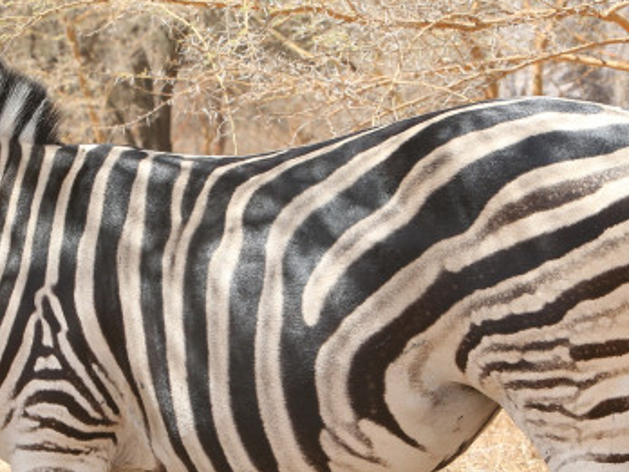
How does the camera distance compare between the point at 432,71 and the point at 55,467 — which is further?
the point at 432,71

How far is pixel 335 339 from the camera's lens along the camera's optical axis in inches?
286

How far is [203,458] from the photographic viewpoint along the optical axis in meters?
7.58

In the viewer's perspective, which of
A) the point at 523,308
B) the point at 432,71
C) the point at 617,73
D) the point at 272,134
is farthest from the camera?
the point at 272,134

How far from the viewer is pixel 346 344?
724cm

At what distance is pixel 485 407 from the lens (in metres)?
7.51

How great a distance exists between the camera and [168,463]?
7.76m

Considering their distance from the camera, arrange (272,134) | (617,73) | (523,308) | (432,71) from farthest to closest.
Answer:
(272,134) > (617,73) > (432,71) > (523,308)

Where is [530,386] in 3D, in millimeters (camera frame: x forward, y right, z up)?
(6952, 516, -359)

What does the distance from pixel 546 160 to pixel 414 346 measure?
56 cm

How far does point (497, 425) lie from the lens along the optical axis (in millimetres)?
17723

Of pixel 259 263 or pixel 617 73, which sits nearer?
pixel 259 263

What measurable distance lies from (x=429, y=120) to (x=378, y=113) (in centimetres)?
847

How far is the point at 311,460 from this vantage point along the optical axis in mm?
7445

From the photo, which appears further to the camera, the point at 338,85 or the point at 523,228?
the point at 338,85

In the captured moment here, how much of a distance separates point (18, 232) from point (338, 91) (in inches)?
328

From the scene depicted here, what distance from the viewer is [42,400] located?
763 cm

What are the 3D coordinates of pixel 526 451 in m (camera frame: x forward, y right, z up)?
(15.79, 1.15, -1.17)

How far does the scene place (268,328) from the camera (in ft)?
24.3

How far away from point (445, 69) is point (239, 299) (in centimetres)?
827

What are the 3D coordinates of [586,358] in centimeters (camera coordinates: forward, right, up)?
(692, 65, -29)

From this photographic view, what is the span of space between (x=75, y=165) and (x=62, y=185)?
82 mm

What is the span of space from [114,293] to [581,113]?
1363mm
